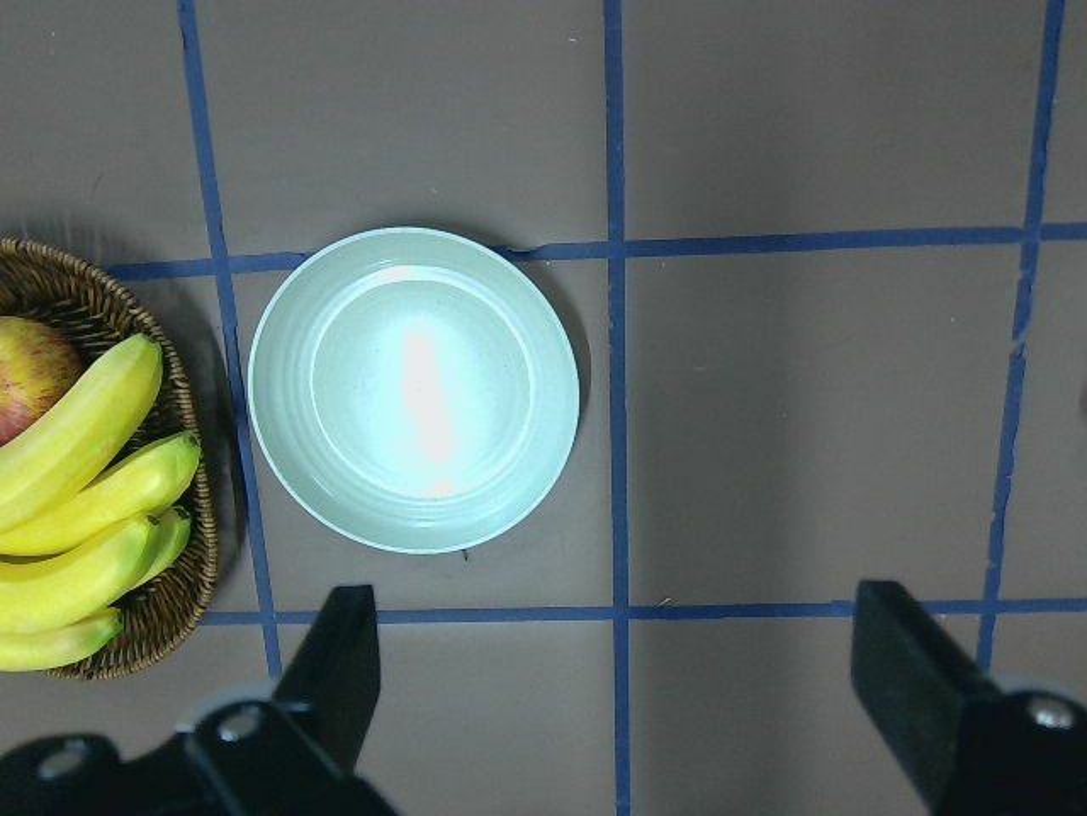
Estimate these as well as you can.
For a two-finger grasp, how wide is the plate? (in mm) 194 mm
